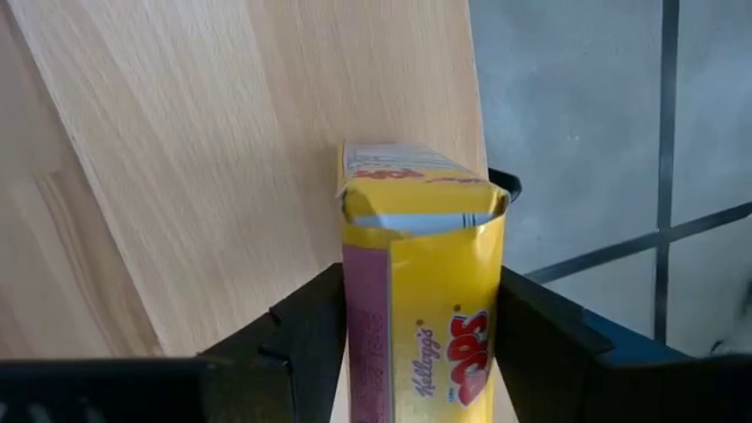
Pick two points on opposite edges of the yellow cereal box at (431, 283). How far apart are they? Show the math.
Real size ≈ 3.5 cm
Edge pixels: (344, 283), (499, 283)
Apparent size = 499 - 344 = 155 px
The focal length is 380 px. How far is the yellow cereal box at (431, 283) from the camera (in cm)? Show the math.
Depth = focal length * real size / apparent size = 380 * 3.5 / 155 = 8.6 cm
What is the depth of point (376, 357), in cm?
8.6
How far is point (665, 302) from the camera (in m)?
1.719
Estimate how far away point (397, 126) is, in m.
0.201
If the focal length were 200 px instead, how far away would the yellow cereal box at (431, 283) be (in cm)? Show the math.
Depth = focal length * real size / apparent size = 200 * 3.5 / 155 = 4.5 cm
